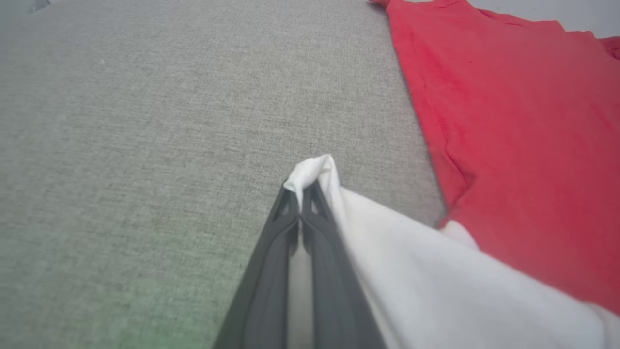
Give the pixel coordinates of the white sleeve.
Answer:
(426, 277)

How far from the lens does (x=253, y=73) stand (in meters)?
0.152

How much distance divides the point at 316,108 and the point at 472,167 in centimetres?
8.6

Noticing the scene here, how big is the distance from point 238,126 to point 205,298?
8.0 centimetres

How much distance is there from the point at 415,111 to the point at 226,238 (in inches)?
4.85

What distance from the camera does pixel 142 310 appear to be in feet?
0.262

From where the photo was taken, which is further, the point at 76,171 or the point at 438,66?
the point at 438,66

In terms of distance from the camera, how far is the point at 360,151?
0.395 feet

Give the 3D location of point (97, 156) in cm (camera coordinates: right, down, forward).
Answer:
(-10.3, -0.5, 11.0)

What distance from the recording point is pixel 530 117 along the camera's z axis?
0.460 feet

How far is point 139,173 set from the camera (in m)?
0.107

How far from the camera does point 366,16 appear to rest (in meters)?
0.214

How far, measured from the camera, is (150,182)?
105mm

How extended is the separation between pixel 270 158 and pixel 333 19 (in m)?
0.161

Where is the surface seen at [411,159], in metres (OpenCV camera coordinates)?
(0.052, -0.004, 0.120)

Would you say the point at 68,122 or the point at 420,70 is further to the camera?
the point at 420,70

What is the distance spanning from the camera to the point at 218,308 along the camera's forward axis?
0.082 m

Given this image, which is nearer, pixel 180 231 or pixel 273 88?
pixel 180 231
